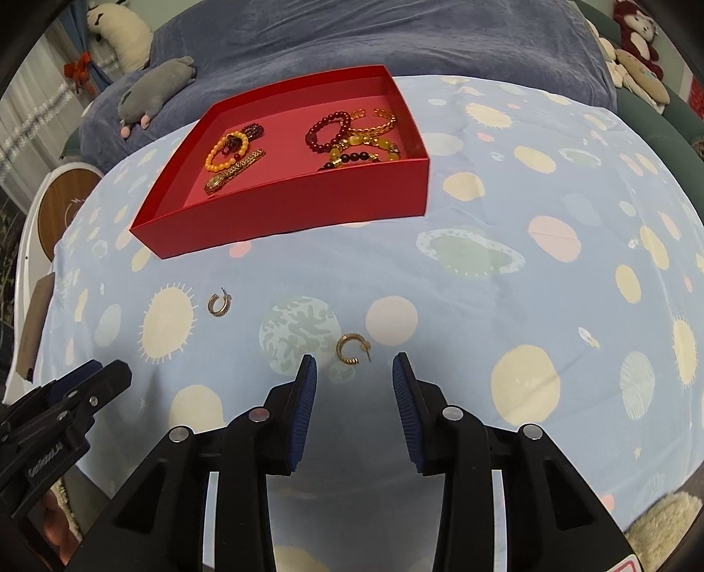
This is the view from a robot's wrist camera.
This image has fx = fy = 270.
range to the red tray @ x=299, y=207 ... 17.3cm
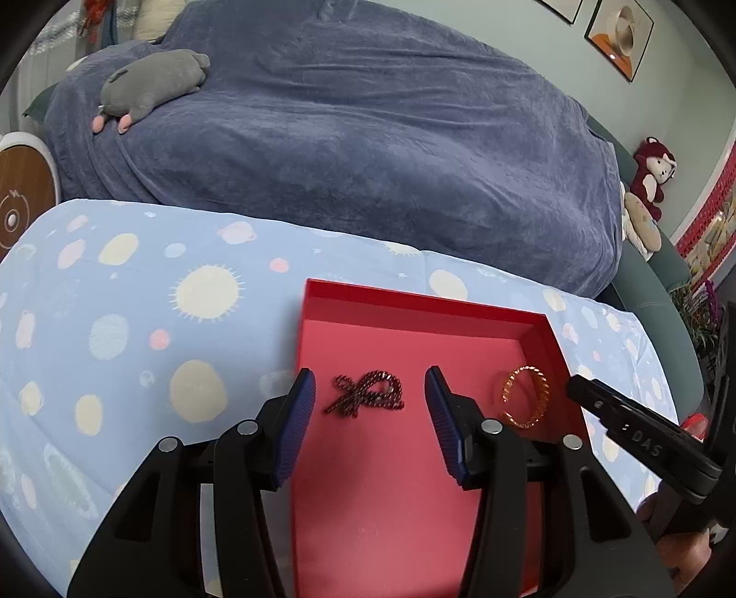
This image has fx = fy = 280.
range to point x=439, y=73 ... 79.4cm
